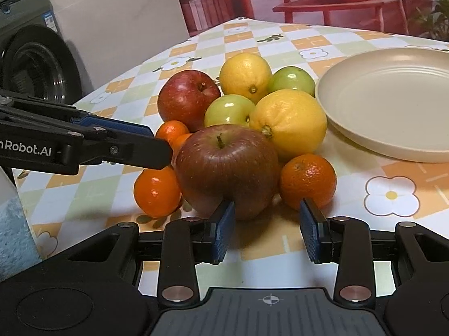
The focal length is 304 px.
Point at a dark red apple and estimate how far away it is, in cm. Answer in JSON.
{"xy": [229, 172], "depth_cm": 14.9}
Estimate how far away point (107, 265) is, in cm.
6.3
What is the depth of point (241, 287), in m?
0.159
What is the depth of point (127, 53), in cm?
121.2
